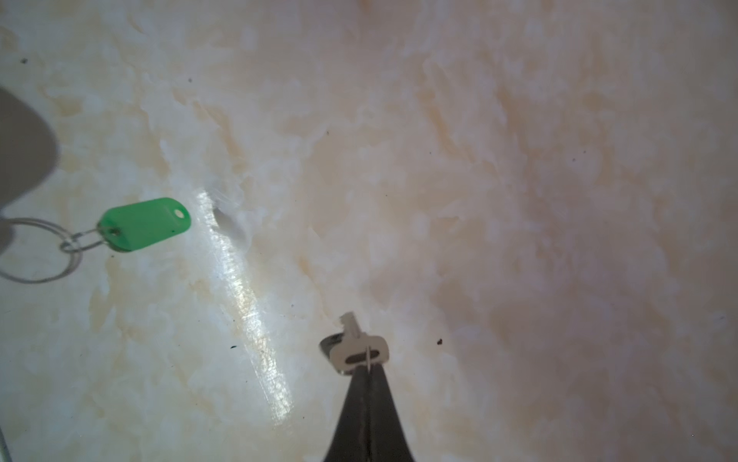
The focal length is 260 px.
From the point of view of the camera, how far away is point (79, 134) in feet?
0.599

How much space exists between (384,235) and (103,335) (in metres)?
0.206

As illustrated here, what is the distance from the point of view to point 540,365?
0.180 meters

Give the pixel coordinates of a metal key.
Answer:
(358, 347)

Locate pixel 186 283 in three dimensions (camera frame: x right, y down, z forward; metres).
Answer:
(-0.125, 0.033, 0.180)

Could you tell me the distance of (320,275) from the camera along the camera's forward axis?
18.1 centimetres

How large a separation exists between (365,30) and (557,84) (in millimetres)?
142

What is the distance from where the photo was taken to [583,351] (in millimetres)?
181

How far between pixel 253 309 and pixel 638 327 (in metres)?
0.270

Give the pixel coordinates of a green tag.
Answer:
(143, 223)

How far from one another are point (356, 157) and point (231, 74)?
0.105 meters

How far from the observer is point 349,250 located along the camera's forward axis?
181mm

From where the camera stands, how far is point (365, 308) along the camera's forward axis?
7.09 inches

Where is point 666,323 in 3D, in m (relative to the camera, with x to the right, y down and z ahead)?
(0.211, 0.060, 0.182)

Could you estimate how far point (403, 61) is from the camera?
18.5cm

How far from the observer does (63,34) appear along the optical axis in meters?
0.185
